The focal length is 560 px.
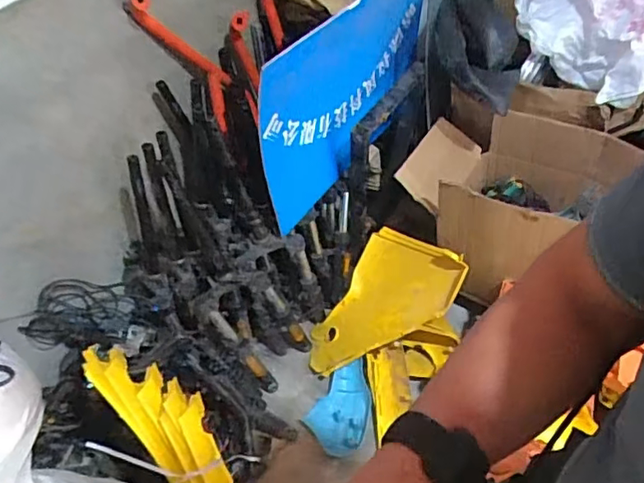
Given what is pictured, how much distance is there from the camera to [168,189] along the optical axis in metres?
1.222

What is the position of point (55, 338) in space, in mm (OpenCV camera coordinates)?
(-565, 207, 1303)

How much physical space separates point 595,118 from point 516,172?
23.3 cm

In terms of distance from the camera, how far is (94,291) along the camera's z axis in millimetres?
1332

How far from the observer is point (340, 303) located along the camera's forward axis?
149.7 cm

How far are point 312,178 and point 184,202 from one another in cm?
29.7

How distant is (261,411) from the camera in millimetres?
1407

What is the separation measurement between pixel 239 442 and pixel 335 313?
379 mm

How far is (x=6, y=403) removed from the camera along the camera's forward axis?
1.014 meters

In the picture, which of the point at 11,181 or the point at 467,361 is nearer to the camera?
the point at 467,361

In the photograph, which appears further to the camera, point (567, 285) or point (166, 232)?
point (166, 232)

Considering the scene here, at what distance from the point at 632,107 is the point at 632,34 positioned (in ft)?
0.563

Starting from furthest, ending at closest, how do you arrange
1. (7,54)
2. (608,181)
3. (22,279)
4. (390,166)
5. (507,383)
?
1. (390,166)
2. (608,181)
3. (22,279)
4. (7,54)
5. (507,383)

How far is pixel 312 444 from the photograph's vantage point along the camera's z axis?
1.388m

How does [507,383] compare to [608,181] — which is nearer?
[507,383]

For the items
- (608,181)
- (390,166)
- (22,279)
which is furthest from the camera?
(390,166)

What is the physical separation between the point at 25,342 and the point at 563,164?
1.287 meters

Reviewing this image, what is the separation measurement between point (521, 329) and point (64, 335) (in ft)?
3.890

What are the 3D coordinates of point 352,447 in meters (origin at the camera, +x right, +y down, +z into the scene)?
(0.076, 0.486, 1.350)

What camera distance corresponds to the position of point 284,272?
4.779 feet

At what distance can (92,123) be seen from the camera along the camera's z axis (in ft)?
3.862

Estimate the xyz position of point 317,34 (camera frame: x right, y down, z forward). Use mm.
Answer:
(-6, -398, 1083)

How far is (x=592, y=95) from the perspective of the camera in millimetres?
1245
